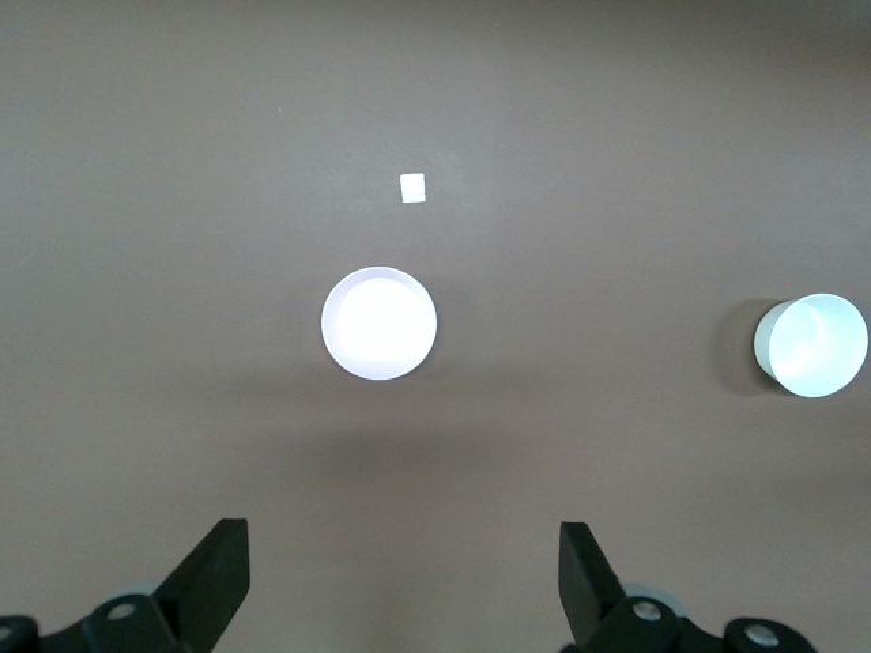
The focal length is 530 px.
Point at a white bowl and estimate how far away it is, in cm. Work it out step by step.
Pixel: (811, 339)
Opposite edges: (799, 299), (825, 395)
Size in pixels = √((825 − 799)² + (395 − 299)²) = 99 px
Real size ≈ 11.7 cm
Distance from the camera = focal length × real size / size in pixels = 530 × 11.7 / 99 = 62.6 cm
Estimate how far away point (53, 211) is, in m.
0.554
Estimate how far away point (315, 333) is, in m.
0.592
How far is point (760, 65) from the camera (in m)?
0.589
